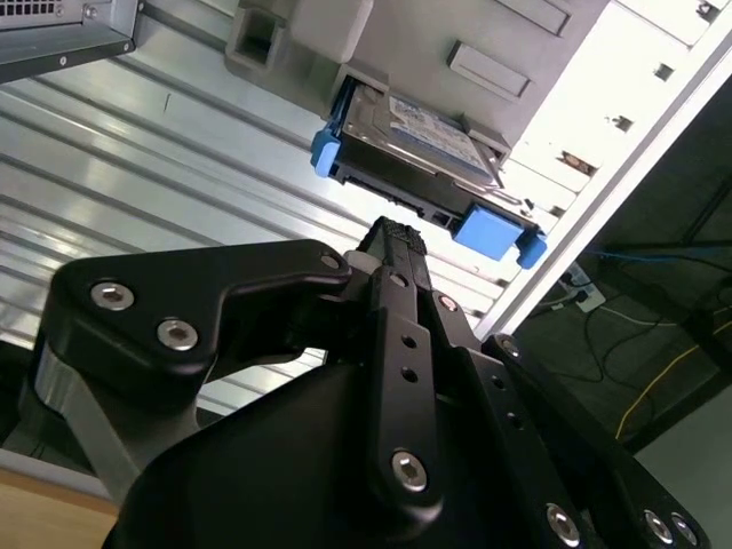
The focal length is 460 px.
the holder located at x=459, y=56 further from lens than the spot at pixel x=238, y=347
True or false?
True.
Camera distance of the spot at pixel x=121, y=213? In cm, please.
39.4 cm.
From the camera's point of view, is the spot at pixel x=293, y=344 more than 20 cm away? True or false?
False.
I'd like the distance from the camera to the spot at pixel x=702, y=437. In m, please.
1.511 m.
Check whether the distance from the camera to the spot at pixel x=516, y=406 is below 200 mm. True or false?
True.
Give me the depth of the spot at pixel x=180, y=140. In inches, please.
14.0 in.
